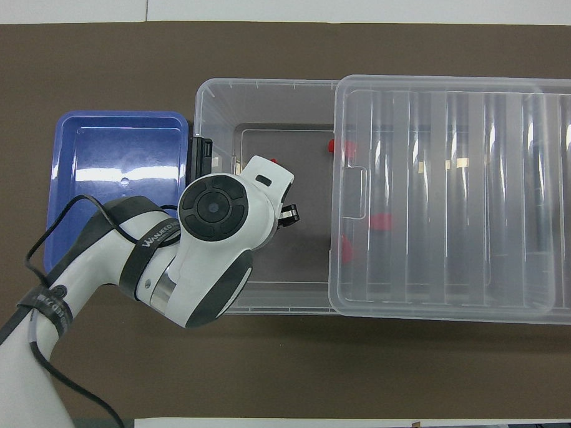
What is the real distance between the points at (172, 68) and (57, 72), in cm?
23.9
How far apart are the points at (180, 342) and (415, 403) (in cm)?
46.8
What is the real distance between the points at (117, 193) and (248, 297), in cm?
33.3
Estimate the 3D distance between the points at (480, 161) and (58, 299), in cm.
59.4
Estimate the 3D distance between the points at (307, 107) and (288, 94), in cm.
4.9
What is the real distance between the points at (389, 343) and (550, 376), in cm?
31.1
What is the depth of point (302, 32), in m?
0.89
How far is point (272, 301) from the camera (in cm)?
84.0
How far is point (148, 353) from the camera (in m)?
0.82
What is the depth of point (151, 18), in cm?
89.8
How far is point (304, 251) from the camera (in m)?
0.84
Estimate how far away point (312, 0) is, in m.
0.91
